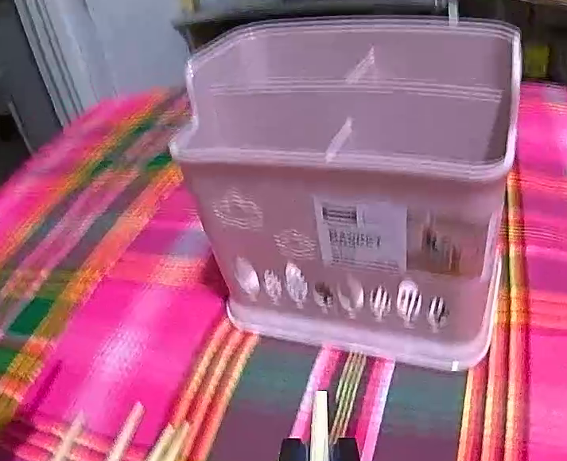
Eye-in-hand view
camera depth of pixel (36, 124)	1817 millimeters
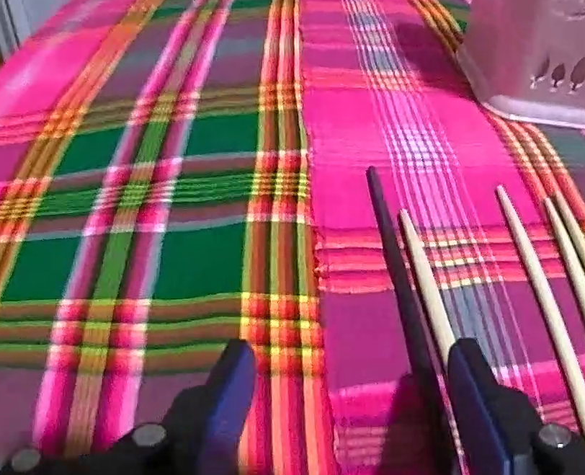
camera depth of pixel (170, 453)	75 millimeters
